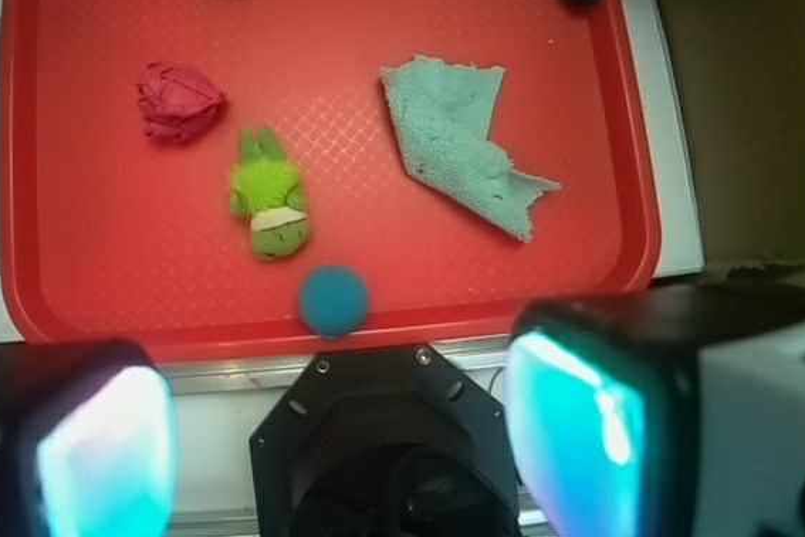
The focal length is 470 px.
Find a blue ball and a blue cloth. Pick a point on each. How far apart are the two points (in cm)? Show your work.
Blue ball: at (334, 300), depth ≈ 27.0 cm
Blue cloth: at (459, 141), depth ≈ 28.7 cm
Difference in the image plane ≈ 12.1 cm
Depth difference = 28.7 − 27.0 = 1.7 cm
Distance = √(difference in the image plane² + depth difference²) = √(12.1² + 1.7²) = 12.2 cm
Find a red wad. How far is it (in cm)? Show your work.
Pixel: (179, 101)
Edge pixels: (181, 66), (181, 142)
Span in the image = 142 − 66 = 76 px
Real span ≈ 4.8 cm
Depth = focal length × real span / span in the image = 470 × 4.8 / 76 = 29.7 cm
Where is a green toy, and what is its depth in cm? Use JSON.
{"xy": [269, 198], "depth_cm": 27.3}
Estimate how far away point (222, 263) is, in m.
0.30
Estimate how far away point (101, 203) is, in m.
0.30
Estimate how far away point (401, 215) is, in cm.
30.1
